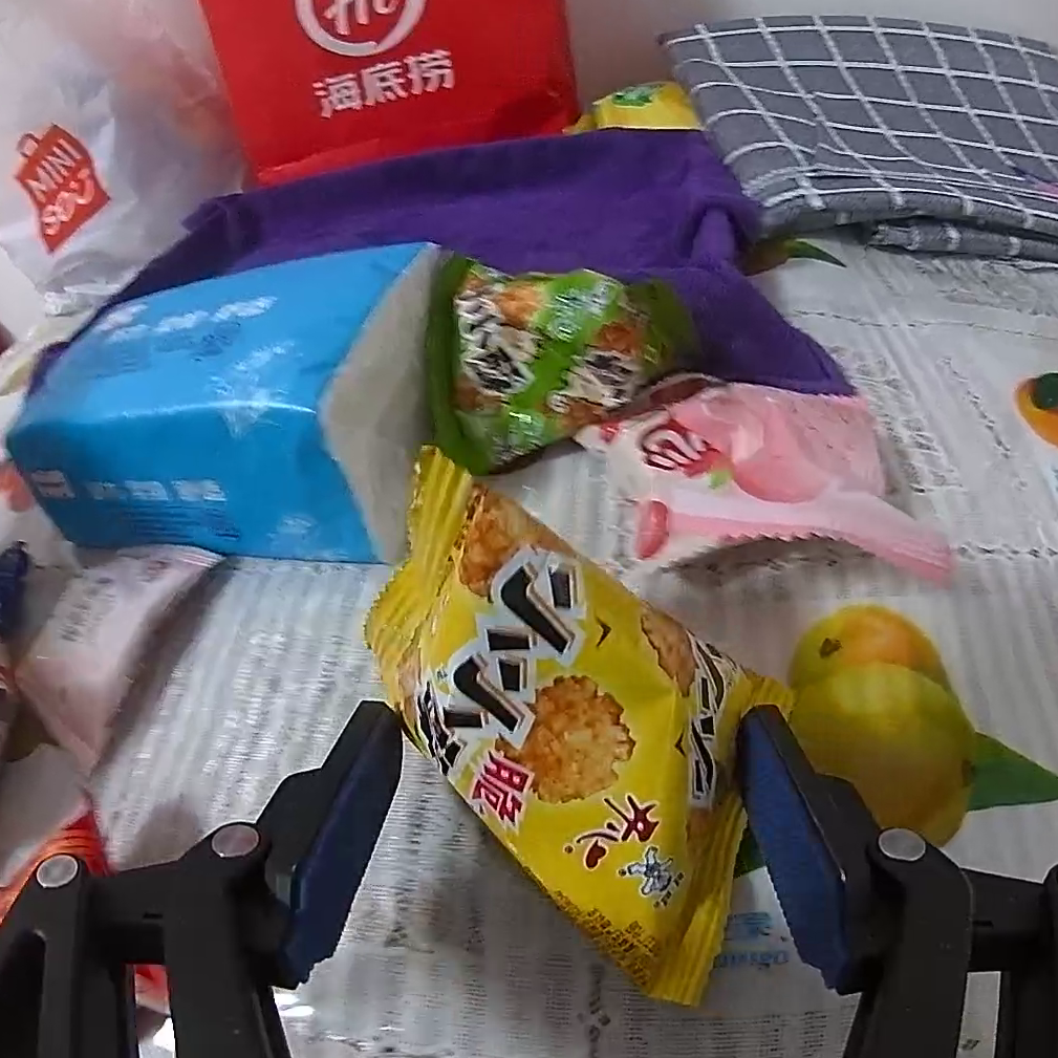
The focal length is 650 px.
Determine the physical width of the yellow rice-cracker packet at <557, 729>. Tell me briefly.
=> Something like 1.6 inches.
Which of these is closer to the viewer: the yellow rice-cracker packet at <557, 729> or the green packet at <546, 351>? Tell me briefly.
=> Going with the yellow rice-cracker packet.
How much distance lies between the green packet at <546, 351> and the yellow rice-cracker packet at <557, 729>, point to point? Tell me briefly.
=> Around 4.3 inches, point to point.
